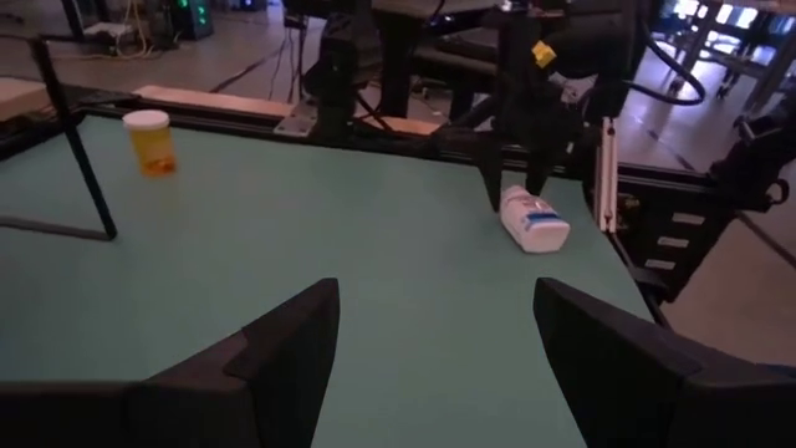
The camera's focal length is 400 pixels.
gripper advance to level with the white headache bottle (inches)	11.8
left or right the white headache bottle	right
